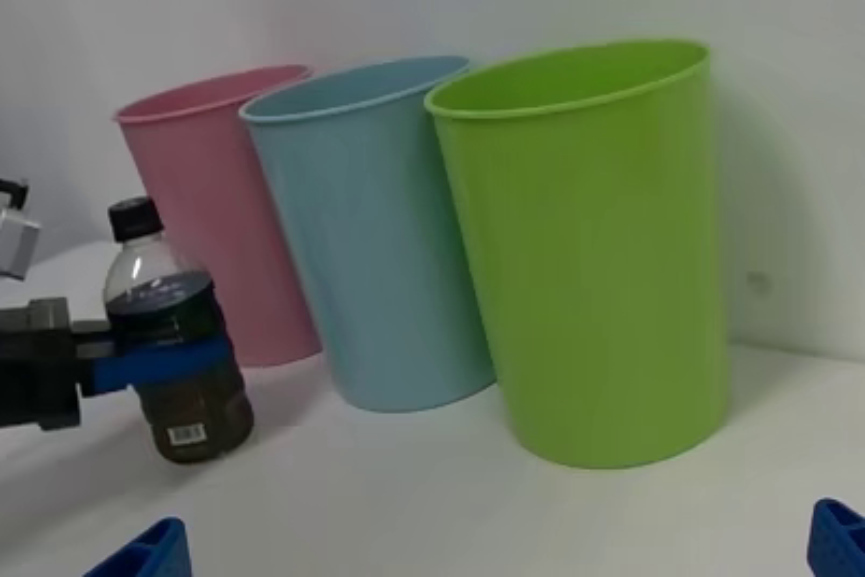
Query: Hey, how wide's the green bin at (588, 218) in centimeters?
Result: Approx. 13.7 centimeters
Query: how long the green bin at (588, 218) in real life
(Unit: centimeters)
Result: Approx. 26.6 centimeters
